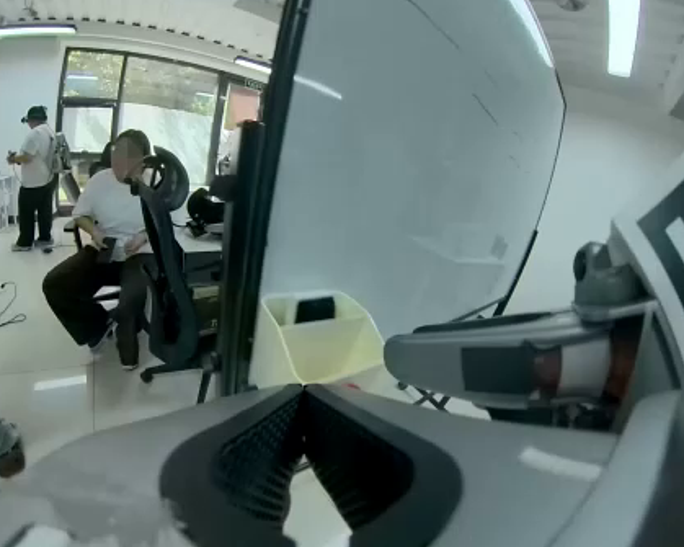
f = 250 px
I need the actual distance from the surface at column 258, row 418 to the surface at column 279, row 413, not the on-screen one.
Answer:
1.4cm.
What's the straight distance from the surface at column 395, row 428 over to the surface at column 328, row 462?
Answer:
4.1cm.
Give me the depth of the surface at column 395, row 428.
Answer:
6.9cm.
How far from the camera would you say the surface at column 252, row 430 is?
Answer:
6.6cm.
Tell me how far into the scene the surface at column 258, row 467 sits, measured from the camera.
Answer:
6.8cm.
